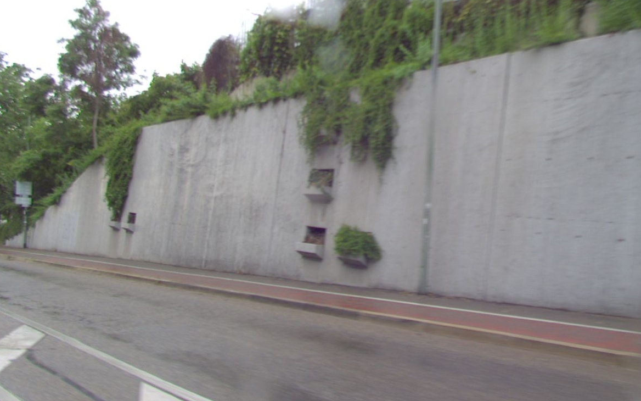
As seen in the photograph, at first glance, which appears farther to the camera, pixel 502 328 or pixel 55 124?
pixel 55 124

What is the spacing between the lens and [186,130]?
66.4 ft

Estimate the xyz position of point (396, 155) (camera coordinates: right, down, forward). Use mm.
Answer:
(1680, -960, 11901)

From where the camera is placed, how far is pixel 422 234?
10.9 m

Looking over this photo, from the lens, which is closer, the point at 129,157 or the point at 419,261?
the point at 419,261

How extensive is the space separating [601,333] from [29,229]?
118 ft

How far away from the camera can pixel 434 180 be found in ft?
33.9

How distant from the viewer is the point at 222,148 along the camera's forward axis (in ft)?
59.7

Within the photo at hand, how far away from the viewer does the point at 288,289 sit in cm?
1412

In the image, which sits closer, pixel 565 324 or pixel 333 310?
pixel 565 324

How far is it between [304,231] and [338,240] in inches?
53.3

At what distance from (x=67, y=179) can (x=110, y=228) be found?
10.6m

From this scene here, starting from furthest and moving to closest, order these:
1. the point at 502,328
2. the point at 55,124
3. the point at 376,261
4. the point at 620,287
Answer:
the point at 55,124 → the point at 376,261 → the point at 502,328 → the point at 620,287

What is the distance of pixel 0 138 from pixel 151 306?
38851 millimetres

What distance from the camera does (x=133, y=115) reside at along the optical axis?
3154cm

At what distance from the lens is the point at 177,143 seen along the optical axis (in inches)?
831

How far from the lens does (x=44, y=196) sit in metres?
38.2

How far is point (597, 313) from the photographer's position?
7905 millimetres

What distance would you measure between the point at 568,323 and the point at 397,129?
18.2 ft

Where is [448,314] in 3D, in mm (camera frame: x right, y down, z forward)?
(2412, 2093, 10074)

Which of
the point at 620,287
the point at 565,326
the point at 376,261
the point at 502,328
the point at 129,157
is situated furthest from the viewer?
the point at 129,157

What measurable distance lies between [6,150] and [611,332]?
1686 inches

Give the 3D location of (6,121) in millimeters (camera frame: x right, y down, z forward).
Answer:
(-23660, -5831, 44922)
